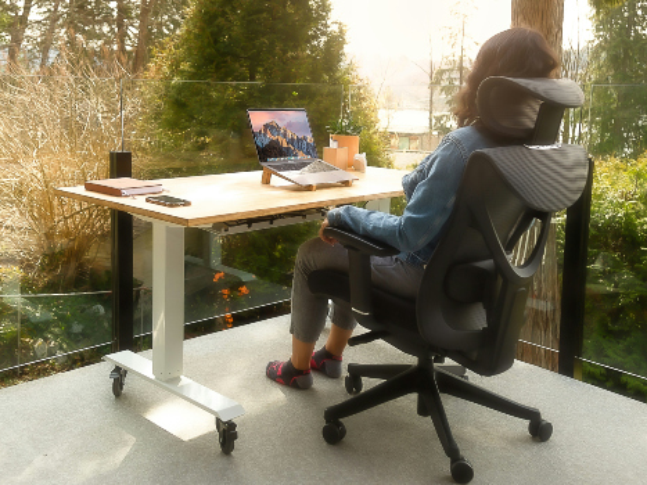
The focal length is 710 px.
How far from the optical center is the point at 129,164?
295 centimetres

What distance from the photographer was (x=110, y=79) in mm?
3274

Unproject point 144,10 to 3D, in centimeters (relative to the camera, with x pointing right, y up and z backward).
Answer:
(-170, 220, -667)

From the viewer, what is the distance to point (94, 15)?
21.1ft

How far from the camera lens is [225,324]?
12.0ft

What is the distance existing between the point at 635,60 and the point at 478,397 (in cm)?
507

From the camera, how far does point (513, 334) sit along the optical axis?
2.02m

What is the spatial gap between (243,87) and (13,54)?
2.73 m

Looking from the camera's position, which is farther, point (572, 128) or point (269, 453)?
point (572, 128)

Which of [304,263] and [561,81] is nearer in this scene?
[561,81]

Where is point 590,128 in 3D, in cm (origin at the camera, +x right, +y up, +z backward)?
(121, 52, -326)

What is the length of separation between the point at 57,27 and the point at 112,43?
478 mm

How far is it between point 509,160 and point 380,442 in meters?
1.12

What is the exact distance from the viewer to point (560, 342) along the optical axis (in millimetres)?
3239

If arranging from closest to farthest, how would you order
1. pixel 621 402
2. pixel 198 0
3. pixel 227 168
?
pixel 621 402 < pixel 227 168 < pixel 198 0

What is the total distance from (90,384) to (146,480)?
837mm

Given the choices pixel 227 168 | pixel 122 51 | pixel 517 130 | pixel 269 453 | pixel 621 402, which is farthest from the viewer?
pixel 122 51

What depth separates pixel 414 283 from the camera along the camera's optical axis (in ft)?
6.94

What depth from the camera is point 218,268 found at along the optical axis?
3.66 metres

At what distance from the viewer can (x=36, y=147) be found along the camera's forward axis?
11.5 feet

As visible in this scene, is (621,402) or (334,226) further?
(621,402)

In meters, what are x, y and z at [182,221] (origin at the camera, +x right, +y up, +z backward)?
(-0.42, 0.06, -2.07)

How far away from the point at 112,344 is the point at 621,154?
8.03 ft
